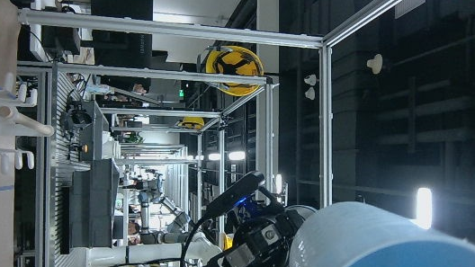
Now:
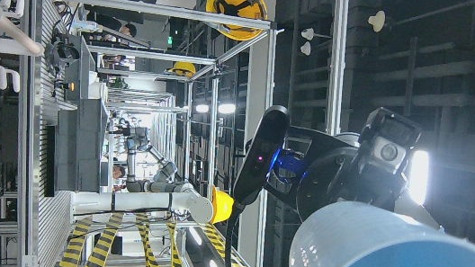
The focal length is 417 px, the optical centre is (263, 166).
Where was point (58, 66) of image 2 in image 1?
[72, 131]
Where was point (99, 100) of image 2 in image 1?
[110, 159]
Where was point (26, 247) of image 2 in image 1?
out of view
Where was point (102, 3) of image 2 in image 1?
[111, 72]
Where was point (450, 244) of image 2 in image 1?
on the gripper
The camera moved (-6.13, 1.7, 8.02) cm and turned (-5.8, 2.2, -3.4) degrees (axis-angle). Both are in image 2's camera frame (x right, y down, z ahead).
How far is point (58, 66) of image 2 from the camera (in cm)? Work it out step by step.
Same point in image 1: (72, 131)
Lens distortion: small
With the camera's turn undone = (72, 131) rotated by (5.8, -2.2, 3.4) degrees = (53, 75)
Shift in y = 75 - 66 = 9 px, too small to triangulate
Depth ~ 178.9 cm
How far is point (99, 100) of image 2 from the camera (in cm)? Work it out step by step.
Same point in image 1: (110, 159)
Lens distortion: small
With the camera's turn undone = (110, 159) rotated by (5.8, -2.2, 3.4) degrees = (92, 106)
Shift in x = 92 - 99 = -7 px, too small to triangulate
Depth ~ 178.2 cm
